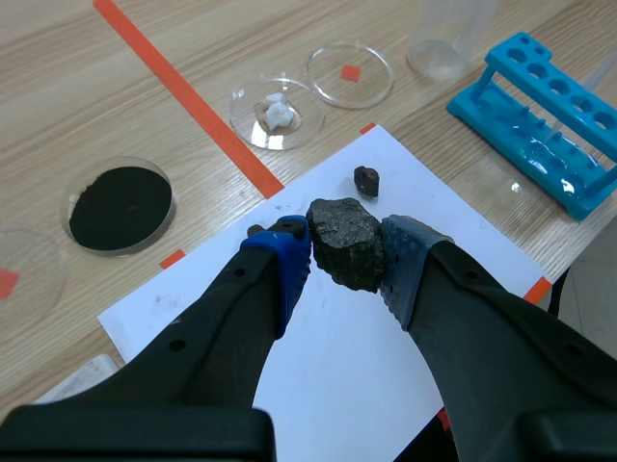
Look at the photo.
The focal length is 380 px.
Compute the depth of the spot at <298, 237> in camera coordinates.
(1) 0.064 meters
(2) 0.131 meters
(2) 0.131 meters
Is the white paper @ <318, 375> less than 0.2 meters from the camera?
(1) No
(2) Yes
(1) No
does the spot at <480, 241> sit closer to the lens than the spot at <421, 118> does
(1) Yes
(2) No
(1) Yes
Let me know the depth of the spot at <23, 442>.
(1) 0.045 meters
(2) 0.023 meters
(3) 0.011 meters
(1) 0.045 meters
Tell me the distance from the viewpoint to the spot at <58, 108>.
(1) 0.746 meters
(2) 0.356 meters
(2) 0.356 meters
